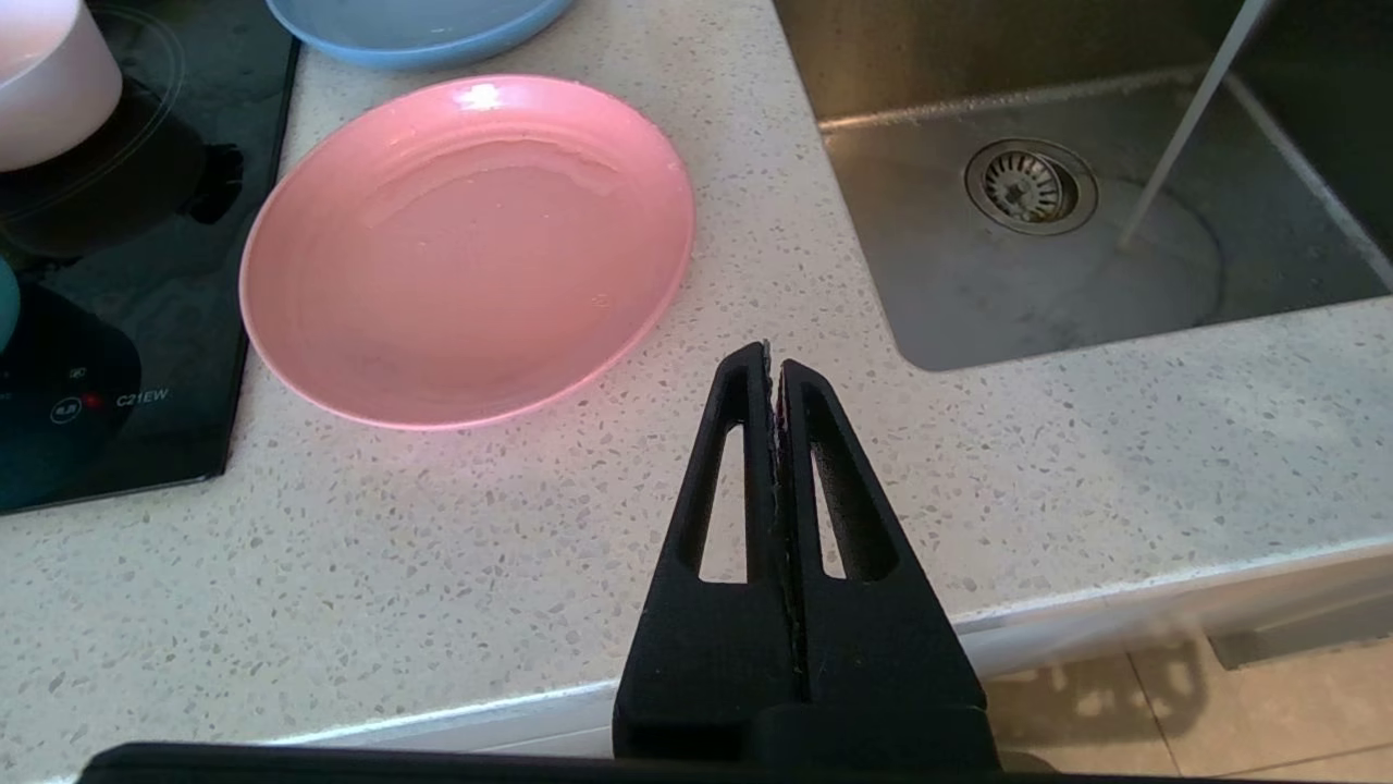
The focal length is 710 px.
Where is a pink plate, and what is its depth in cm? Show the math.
Pixel: (467, 246)
Edges: (251, 336), (684, 169)
Size in the image = sqrt((684 - 251)^2 + (336 - 169)^2) = 464 px
Actual size ≈ 20.4 cm
Depth = focal length * actual size / size in the image = 710 * 20.4 / 464 = 31.2 cm
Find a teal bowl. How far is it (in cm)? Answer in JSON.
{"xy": [7, 305], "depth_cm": 32.7}
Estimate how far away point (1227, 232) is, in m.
0.595
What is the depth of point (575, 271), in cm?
33.3
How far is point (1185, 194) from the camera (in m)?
0.615
